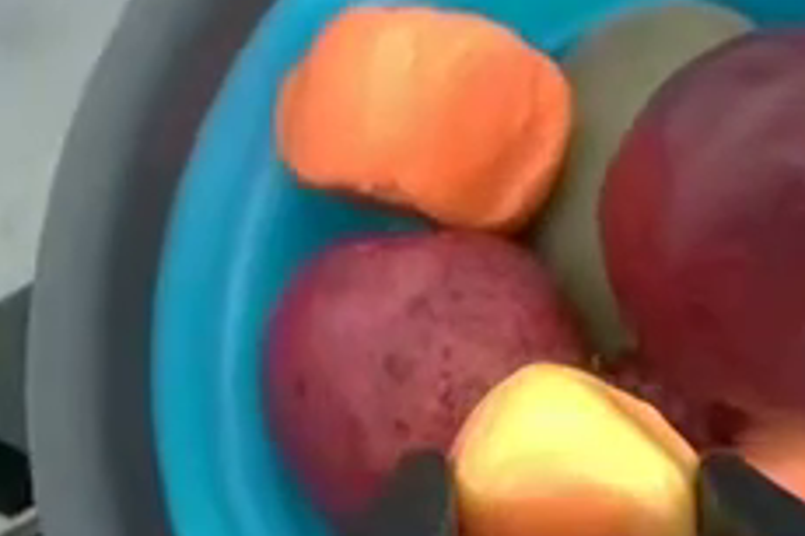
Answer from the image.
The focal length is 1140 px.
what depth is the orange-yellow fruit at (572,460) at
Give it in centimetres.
9.9 cm
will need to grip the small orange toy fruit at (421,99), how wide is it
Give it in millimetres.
28 mm
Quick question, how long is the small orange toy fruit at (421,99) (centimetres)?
4.2 cm
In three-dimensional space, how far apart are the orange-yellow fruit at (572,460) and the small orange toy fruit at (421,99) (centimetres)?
7.0 cm
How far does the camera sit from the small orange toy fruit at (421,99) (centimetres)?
15.3 cm
